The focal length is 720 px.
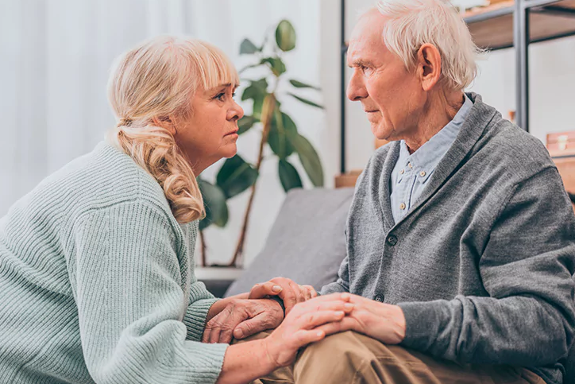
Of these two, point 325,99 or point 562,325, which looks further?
point 325,99

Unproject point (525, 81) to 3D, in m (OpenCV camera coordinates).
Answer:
(0.74, -0.34, 2.24)

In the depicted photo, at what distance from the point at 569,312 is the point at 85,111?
241 cm

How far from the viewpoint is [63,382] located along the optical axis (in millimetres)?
1339

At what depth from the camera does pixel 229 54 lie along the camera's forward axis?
356cm

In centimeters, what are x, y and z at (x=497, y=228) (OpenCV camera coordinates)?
(37, 6, 126)

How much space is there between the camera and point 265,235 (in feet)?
12.1

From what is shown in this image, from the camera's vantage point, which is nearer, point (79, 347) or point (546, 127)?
point (79, 347)

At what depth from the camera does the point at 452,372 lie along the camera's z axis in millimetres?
1191

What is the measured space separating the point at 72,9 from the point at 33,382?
2.16 metres

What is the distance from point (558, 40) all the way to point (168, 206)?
1908 mm

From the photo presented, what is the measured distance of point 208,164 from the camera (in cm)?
161

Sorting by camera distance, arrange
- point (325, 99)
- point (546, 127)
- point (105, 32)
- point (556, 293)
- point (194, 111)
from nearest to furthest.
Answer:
point (556, 293)
point (194, 111)
point (546, 127)
point (105, 32)
point (325, 99)

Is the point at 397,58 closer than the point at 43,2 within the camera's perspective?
Yes

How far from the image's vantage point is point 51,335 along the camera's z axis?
4.28ft

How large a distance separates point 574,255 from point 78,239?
85 centimetres

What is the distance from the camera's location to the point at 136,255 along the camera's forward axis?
4.02 feet

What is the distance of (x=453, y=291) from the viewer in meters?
1.34

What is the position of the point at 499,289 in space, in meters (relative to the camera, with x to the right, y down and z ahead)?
(0.36, 0.16, 1.21)

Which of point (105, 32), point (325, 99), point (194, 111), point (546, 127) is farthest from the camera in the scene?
point (325, 99)

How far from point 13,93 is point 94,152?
173cm

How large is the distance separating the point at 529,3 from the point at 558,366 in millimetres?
1298

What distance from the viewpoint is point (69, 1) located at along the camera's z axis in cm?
309
